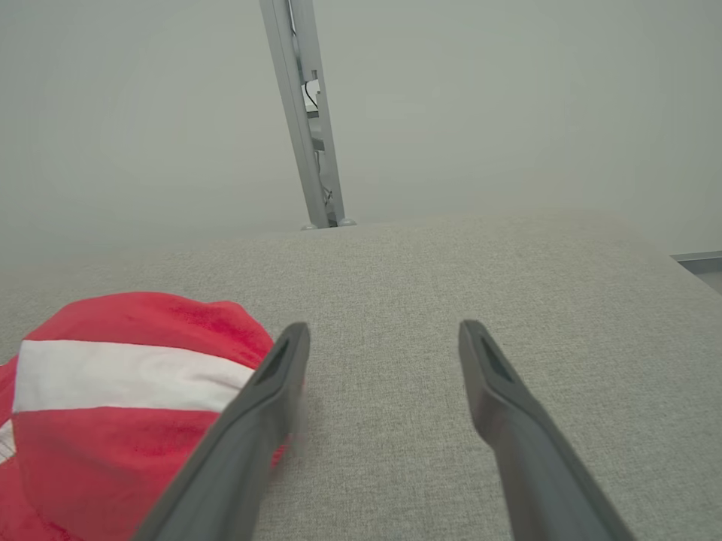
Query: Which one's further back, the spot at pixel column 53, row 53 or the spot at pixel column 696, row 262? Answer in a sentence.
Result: The spot at pixel column 696, row 262 is the more distant one.
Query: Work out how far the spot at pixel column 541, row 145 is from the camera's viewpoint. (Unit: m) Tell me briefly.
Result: 0.687 m, roughly.
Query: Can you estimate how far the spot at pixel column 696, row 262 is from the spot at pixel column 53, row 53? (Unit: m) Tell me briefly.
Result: Around 1.350 m.
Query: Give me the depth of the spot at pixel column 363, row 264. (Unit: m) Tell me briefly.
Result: 0.369 m.
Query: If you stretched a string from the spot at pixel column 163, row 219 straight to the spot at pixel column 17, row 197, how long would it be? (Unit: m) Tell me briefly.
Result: Somewhere around 0.261 m.
